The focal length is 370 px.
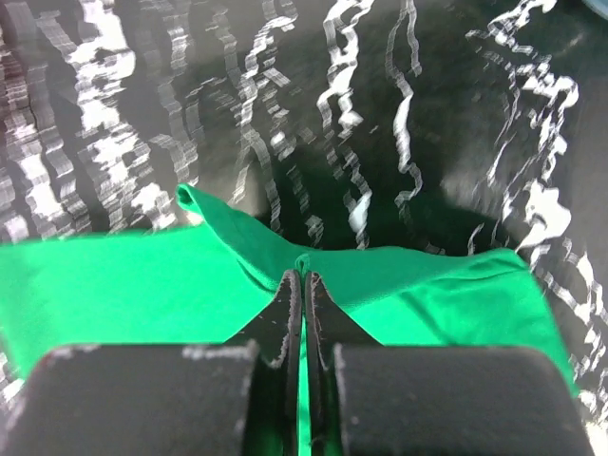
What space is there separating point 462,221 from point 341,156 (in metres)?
0.10

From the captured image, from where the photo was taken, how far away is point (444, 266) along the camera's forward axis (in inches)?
9.63

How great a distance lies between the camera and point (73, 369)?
0.03m

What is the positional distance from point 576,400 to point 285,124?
11.85 inches

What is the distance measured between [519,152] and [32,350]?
1.797ft

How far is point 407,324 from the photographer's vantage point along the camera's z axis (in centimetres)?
29.0

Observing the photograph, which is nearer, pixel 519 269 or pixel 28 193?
pixel 519 269

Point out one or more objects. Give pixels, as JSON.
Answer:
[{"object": "green cloth", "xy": [427, 285]}]

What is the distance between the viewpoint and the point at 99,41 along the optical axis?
0.30 meters

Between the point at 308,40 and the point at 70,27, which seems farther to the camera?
the point at 70,27

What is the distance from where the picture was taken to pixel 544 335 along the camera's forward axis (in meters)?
0.26

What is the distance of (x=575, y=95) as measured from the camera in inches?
8.83

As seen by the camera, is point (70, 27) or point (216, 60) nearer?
point (216, 60)

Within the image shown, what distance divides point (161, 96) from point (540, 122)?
280 mm

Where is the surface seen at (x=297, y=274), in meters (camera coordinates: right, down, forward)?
(-0.004, 0.016, 0.140)

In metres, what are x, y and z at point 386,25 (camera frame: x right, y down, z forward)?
(0.051, -0.136, 0.243)

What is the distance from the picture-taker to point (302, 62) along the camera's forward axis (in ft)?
0.87

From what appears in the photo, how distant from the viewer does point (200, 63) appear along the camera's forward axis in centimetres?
28.5
